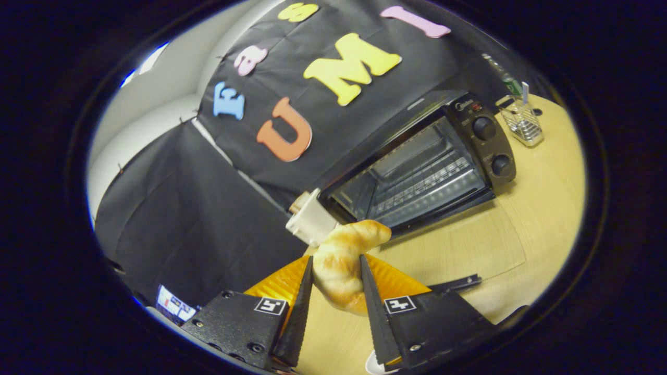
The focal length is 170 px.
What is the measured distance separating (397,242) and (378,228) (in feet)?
0.696

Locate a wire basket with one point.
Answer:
(520,122)

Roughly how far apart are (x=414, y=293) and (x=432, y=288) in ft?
0.040

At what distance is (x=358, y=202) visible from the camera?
0.391 meters

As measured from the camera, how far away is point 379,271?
112 mm

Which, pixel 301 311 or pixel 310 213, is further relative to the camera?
pixel 310 213

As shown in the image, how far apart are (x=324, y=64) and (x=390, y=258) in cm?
81.3

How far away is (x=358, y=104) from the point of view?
57.6cm

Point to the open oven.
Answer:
[417,166]

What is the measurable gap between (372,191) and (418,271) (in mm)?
273

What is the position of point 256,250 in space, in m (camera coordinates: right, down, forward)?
(-0.458, 0.394, 0.839)

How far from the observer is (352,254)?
137mm

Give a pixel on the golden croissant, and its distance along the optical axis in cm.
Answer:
(341, 260), 12.6 cm

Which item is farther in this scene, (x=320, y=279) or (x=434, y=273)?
(x=434, y=273)

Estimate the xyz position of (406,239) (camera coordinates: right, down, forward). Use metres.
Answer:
(0.153, 0.117, 0.321)

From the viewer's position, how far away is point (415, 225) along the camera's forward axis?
0.975ft

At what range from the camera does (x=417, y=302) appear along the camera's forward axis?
0.057 m

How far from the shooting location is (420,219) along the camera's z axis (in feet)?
0.941

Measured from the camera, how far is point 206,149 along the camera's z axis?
2.452 feet
